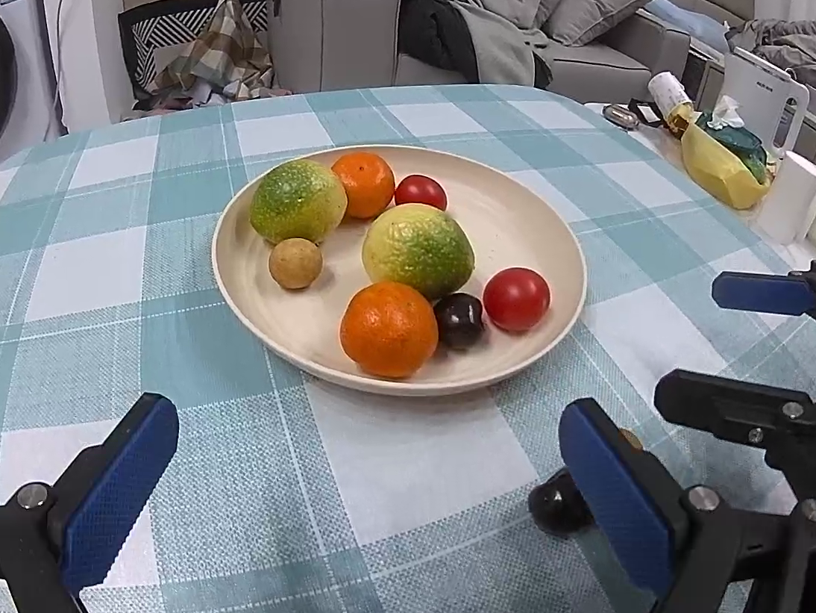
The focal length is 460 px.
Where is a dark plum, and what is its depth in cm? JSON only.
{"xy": [459, 321], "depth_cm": 19.9}
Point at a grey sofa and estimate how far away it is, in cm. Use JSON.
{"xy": [341, 27], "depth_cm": 88.0}
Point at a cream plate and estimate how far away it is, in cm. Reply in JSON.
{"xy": [538, 244], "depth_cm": 26.2}
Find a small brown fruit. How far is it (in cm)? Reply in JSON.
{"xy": [295, 263], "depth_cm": 22.1}
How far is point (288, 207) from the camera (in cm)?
22.9
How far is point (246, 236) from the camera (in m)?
0.252
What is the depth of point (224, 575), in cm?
12.8
